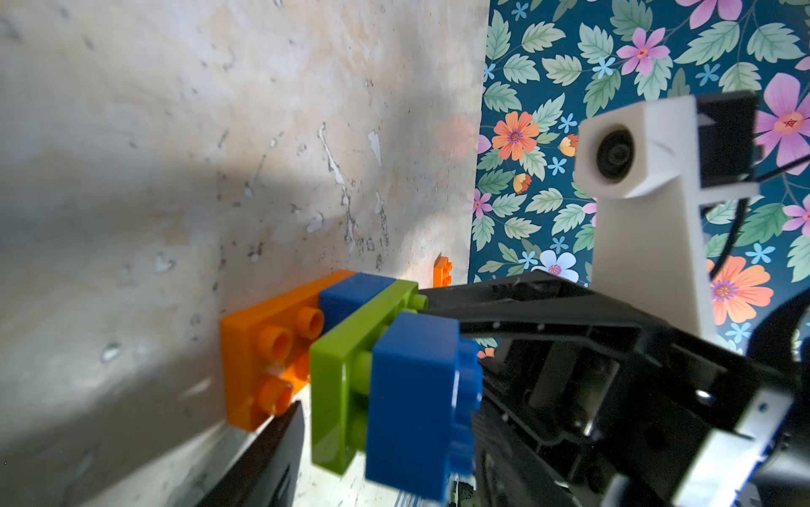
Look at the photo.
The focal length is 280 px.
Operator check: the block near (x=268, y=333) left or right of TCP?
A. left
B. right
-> A. left
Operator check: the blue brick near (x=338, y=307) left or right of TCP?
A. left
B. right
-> A. left
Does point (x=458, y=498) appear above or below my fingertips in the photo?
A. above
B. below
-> B. below
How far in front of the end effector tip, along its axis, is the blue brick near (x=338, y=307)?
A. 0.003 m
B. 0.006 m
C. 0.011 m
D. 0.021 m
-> D. 0.021 m
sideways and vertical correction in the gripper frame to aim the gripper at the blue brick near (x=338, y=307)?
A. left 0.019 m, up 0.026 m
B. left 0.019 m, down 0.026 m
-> A. left 0.019 m, up 0.026 m
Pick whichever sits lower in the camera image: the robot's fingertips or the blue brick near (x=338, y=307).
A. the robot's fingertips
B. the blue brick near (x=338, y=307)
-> A. the robot's fingertips
